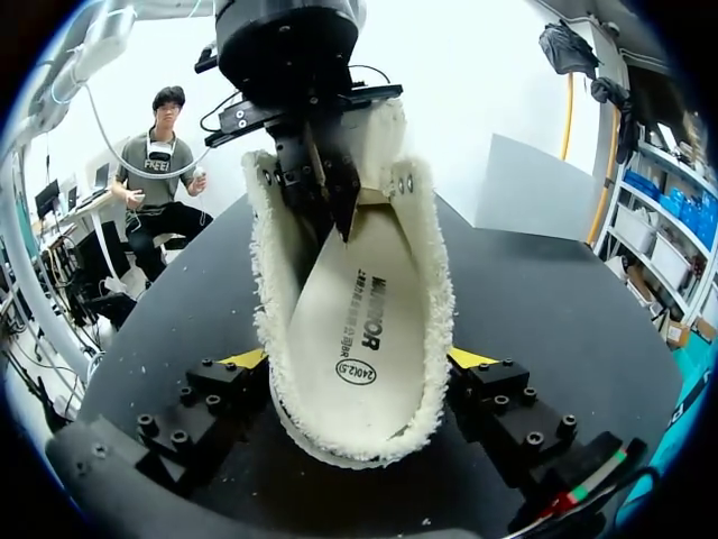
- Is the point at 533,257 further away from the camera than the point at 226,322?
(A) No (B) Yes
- B
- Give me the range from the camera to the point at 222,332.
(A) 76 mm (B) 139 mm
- B
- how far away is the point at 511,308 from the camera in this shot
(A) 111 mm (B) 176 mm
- B
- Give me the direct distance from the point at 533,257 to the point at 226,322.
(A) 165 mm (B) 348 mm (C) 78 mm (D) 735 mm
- B
